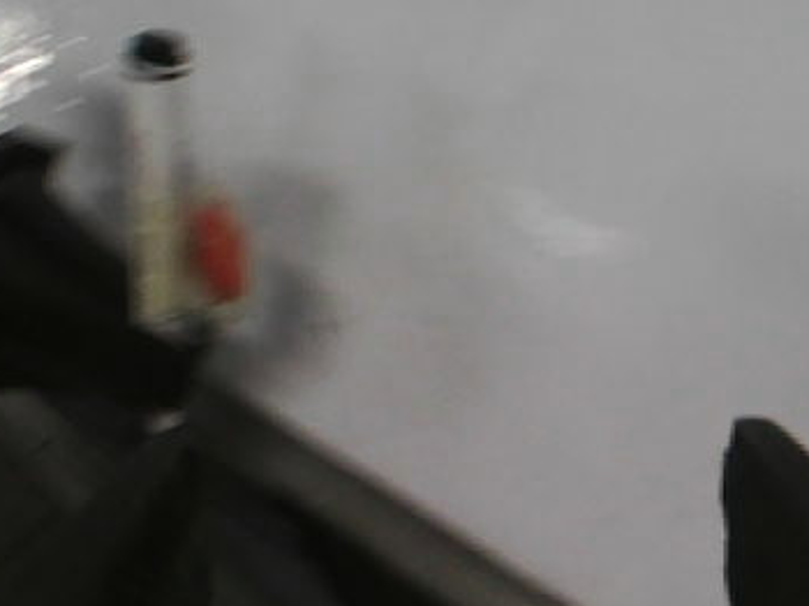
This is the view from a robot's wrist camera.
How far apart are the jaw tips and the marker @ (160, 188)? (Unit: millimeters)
186 millimeters
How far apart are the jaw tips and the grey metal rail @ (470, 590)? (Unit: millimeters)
206 millimeters
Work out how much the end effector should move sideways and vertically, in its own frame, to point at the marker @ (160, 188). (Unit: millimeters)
73 millimeters left; 26 millimeters down
